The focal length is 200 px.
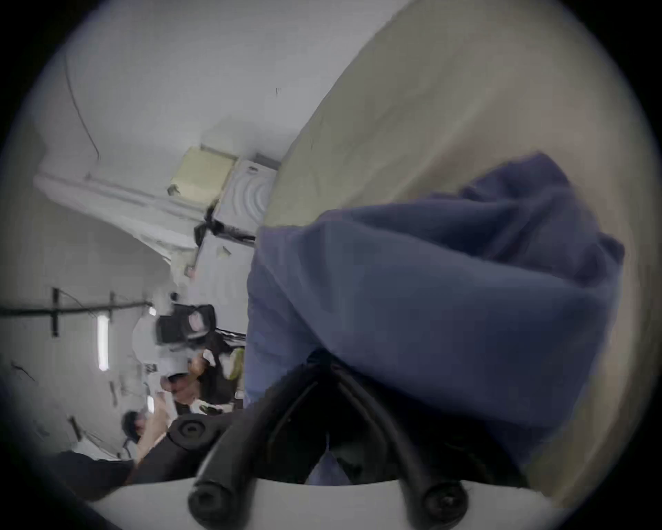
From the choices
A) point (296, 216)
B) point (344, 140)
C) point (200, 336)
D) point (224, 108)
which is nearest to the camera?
point (200, 336)

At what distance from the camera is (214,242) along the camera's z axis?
110.6 cm

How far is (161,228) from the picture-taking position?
5.193 feet

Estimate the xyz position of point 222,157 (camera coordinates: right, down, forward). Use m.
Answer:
(-0.914, -0.916, 1.332)

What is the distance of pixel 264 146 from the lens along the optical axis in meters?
1.287

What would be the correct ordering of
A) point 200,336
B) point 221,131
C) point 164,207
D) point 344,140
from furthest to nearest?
point 164,207 → point 221,131 → point 344,140 → point 200,336

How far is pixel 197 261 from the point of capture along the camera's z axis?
3.420 feet

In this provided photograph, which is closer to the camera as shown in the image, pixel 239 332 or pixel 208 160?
pixel 239 332

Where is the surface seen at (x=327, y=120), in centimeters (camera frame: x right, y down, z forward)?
(-0.8, -31.3, 35.0)

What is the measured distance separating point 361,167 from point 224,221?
1250mm

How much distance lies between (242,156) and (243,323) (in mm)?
1351

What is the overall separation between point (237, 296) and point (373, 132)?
3.907 ft

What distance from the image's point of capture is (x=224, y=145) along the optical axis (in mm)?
1263

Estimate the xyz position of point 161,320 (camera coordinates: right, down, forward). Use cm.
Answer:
(-20.9, 6.8, 17.6)

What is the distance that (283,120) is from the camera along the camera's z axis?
3.379ft

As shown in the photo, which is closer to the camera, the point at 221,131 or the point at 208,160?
the point at 221,131

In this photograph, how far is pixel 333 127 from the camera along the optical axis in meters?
0.280

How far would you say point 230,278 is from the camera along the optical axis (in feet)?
3.672

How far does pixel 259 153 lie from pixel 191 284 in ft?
3.677

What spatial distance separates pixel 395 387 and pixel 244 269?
4.084 feet

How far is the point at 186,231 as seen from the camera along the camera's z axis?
1741mm

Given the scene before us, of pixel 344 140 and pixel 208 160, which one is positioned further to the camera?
pixel 208 160

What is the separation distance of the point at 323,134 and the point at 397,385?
1.340ft
